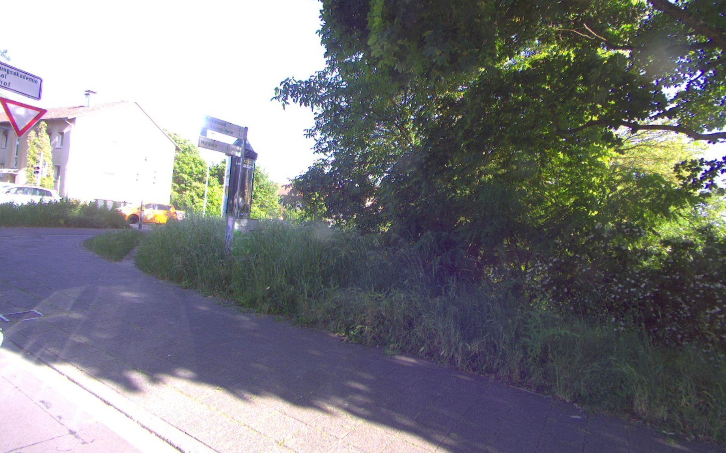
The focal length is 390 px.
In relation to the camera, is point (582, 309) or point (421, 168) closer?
point (582, 309)

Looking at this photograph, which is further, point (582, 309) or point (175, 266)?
point (175, 266)

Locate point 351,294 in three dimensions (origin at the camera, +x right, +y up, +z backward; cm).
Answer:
(-19, -107, -638)

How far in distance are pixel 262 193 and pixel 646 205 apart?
40.1 m

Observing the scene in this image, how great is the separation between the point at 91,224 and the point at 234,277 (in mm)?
10329

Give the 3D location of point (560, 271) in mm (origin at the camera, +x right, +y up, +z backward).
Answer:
(3555, -777, -6960)

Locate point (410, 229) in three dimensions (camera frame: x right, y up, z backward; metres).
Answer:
(0.98, -0.07, -8.09)

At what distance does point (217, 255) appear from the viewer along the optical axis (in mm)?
7301

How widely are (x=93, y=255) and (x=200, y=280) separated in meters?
3.99

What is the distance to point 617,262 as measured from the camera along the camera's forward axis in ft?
22.4

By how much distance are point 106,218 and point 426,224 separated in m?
12.0

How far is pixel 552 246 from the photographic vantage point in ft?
21.1

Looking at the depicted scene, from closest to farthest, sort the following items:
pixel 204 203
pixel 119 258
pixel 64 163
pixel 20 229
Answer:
pixel 119 258
pixel 20 229
pixel 64 163
pixel 204 203

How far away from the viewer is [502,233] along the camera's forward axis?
6915 millimetres

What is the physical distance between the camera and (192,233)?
7858 mm

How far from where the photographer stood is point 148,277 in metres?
7.51

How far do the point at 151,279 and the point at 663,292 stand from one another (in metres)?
8.81

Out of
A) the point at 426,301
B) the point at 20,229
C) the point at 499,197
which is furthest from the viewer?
the point at 20,229

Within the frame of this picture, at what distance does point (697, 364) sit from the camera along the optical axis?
13.5 ft

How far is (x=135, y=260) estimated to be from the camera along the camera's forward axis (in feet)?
29.8

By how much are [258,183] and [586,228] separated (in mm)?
40936

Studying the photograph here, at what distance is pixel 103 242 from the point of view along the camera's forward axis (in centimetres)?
979

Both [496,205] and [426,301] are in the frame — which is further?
[496,205]
